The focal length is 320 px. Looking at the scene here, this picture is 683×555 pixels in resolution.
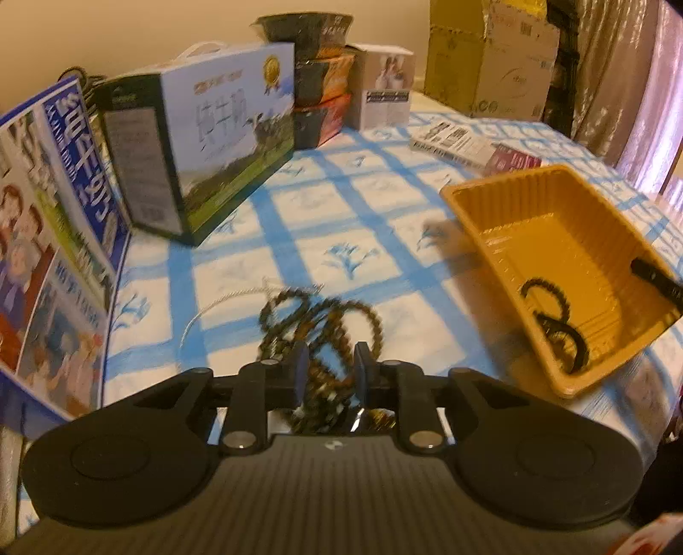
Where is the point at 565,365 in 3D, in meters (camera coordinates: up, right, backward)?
(-0.091, 0.224, -0.235)

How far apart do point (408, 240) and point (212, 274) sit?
225mm

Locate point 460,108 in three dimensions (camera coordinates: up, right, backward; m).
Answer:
(0.507, 0.400, -0.844)

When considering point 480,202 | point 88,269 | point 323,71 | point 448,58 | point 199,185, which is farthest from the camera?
point 448,58

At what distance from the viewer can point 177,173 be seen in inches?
10.99

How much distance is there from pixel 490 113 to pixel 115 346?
1077 mm

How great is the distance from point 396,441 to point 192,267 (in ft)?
1.023

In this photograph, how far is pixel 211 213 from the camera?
0.353 metres

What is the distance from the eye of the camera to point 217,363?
24.4cm

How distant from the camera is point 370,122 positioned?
627mm

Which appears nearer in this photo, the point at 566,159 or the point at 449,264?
the point at 449,264

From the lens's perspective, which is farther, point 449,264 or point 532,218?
point 532,218

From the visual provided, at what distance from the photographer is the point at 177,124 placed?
254mm

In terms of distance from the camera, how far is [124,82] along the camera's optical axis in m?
0.220

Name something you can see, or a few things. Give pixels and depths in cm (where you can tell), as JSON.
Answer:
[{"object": "milk carton box", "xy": [214, 141], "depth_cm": 31.5}, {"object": "blue printed box", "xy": [51, 235]}, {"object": "black beaded bracelet", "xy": [549, 295]}, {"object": "small white box", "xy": [384, 86], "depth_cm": 57.9}, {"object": "orange plastic tray", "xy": [480, 237], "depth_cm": 29.0}]

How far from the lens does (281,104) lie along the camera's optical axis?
427mm

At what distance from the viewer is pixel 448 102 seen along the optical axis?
0.883 meters

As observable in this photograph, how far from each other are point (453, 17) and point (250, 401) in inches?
43.27
